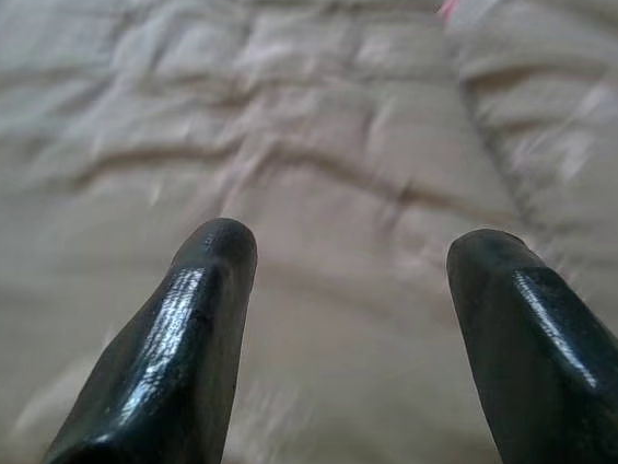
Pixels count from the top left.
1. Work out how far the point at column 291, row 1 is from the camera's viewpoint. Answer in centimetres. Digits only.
58.6
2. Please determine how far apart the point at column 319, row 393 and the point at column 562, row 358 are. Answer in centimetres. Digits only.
23.2
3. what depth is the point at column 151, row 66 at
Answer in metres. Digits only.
0.471
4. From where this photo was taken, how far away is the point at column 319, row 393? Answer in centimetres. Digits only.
27.5
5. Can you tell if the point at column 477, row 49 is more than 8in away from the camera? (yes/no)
Yes
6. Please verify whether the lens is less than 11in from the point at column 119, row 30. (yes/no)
No
